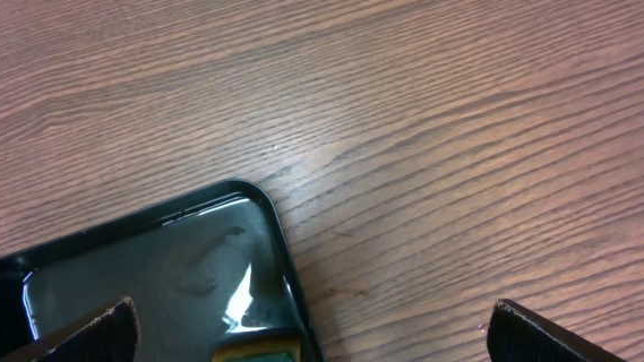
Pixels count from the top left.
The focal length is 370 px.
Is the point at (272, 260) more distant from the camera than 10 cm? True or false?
True.

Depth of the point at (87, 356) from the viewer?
7.4 cm.

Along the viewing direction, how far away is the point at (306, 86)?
26.1 cm.

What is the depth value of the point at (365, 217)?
25.3 cm.

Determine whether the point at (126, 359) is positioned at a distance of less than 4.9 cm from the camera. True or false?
False.

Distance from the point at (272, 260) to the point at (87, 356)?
17.0 cm.

